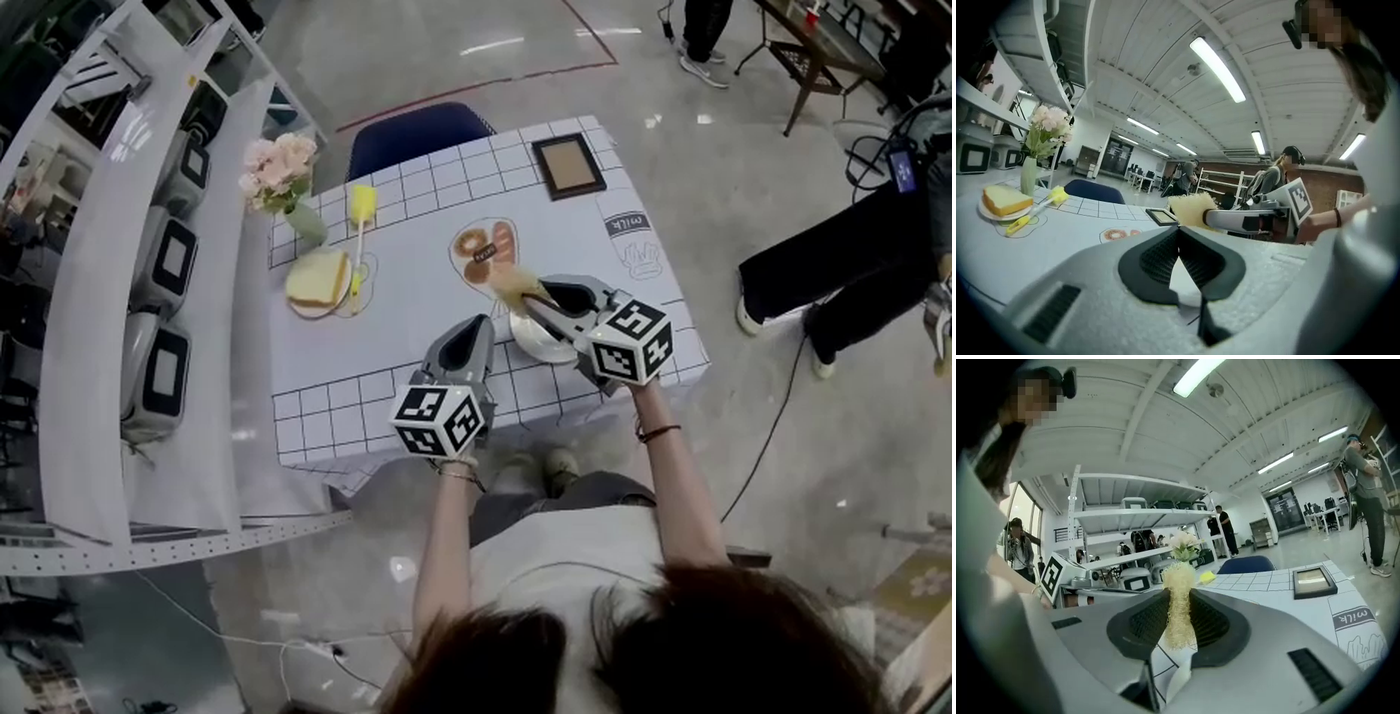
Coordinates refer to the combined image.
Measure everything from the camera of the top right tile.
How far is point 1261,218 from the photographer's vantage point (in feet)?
0.38

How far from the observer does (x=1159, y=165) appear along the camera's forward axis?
207.61 inches

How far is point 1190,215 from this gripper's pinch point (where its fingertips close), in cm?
3.6

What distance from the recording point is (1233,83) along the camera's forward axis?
1.16 metres

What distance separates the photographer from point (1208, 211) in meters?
0.14

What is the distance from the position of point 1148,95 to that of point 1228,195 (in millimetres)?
3568

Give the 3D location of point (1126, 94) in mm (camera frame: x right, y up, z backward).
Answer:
(-1465, 2302, -2354)

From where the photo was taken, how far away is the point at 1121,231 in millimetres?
266

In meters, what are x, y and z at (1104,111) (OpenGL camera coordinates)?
(-2.675, 2.331, -3.020)

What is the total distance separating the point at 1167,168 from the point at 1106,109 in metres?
3.62

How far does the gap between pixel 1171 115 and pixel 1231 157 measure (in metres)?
2.87

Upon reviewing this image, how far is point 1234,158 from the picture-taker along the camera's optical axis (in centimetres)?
405.8

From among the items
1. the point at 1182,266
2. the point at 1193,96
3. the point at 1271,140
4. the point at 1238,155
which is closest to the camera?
the point at 1182,266

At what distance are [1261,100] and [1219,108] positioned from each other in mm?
1023

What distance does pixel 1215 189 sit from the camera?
4168 mm

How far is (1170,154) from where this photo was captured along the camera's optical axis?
5.24 m

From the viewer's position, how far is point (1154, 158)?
17.144ft

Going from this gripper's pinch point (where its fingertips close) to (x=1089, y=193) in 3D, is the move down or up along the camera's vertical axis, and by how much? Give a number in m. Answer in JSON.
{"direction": "down", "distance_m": 0.035}

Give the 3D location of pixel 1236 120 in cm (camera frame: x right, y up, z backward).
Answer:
(155.7, 145.3, -238.7)

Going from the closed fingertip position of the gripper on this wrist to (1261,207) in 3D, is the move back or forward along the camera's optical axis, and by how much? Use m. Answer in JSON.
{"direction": "forward", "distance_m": 0.049}

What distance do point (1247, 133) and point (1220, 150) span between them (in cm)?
141.7

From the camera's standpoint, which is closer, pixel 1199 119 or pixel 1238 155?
pixel 1199 119

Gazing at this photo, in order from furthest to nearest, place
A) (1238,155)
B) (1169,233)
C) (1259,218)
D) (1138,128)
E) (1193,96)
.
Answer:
(1138,128) → (1238,155) → (1193,96) → (1259,218) → (1169,233)

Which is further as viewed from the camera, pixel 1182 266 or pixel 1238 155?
pixel 1238 155

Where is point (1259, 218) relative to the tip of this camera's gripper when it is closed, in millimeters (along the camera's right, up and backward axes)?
(103, -7, -5)

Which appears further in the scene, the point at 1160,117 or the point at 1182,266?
the point at 1160,117

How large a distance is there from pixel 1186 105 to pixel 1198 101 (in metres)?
0.39
